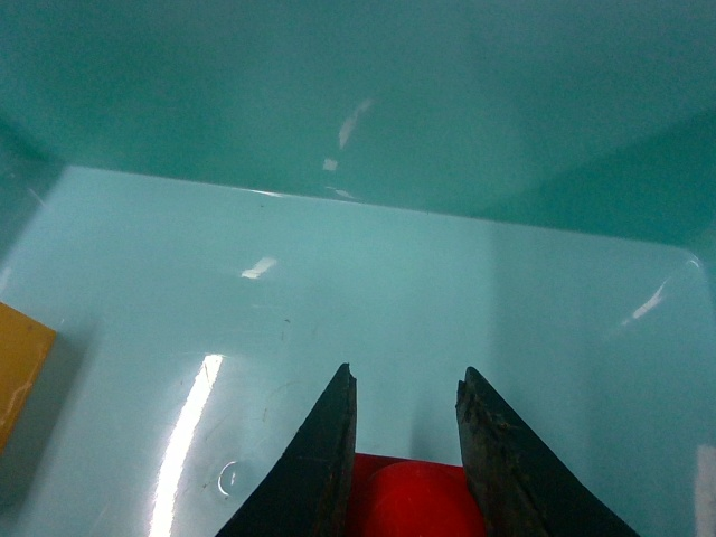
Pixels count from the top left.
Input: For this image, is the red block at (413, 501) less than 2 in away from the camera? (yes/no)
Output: no
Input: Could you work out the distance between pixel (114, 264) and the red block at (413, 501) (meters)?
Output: 0.150 m
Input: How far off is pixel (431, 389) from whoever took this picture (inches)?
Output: 5.7 in
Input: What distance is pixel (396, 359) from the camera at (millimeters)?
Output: 151 mm
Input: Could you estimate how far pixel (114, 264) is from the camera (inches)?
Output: 6.9 in
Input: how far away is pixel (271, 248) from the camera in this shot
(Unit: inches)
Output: 6.9 in
